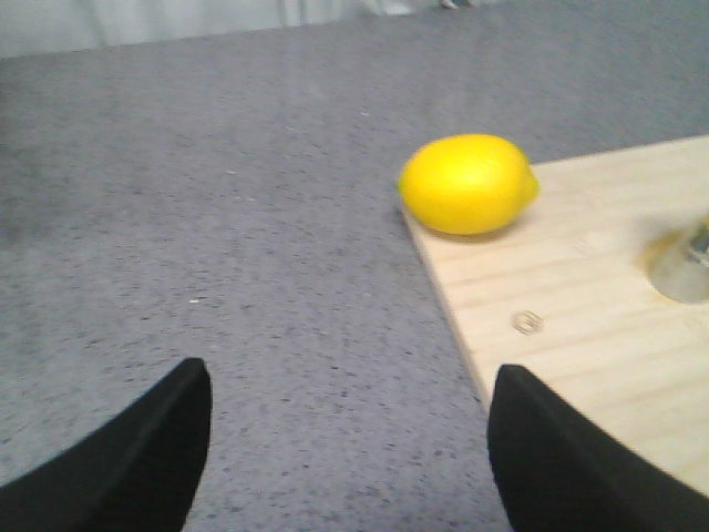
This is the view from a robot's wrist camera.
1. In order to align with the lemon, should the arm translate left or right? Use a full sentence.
To line up with the lemon, the gripper must shift right.
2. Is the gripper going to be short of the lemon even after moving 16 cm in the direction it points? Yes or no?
yes
